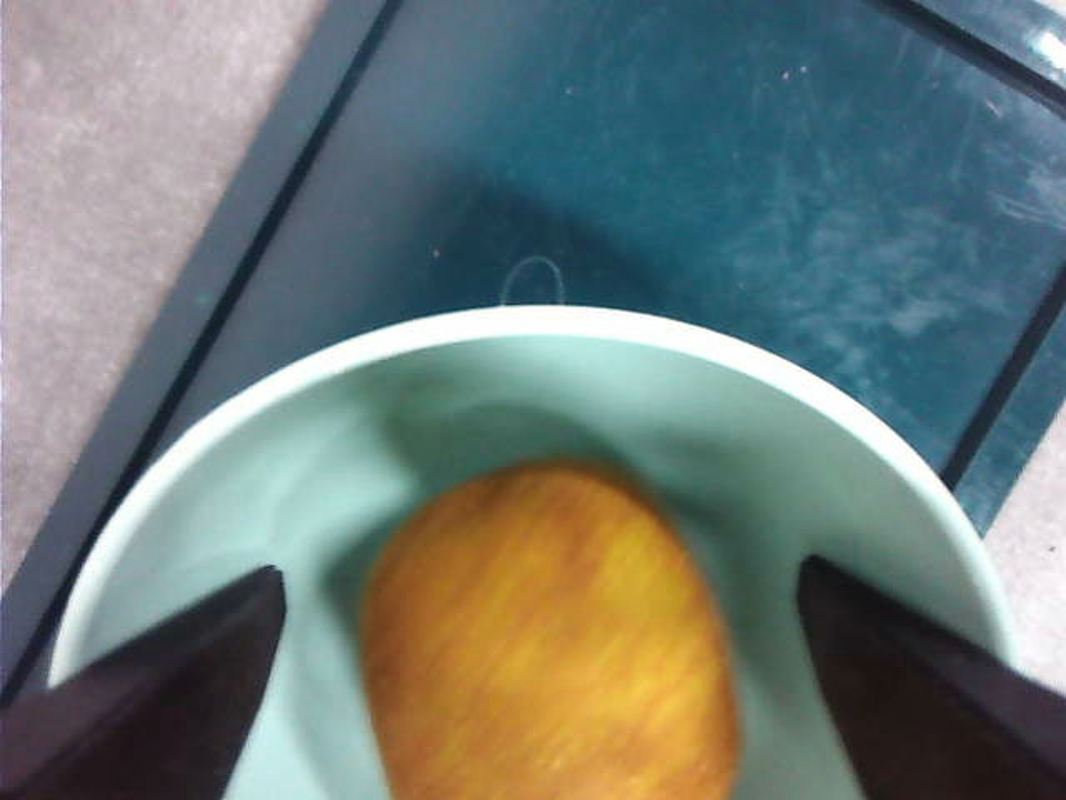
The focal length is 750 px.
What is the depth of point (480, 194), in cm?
15.7
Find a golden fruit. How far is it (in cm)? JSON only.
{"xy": [550, 640], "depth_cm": 10.7}
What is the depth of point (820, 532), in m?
0.117
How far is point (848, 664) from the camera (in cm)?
10.5
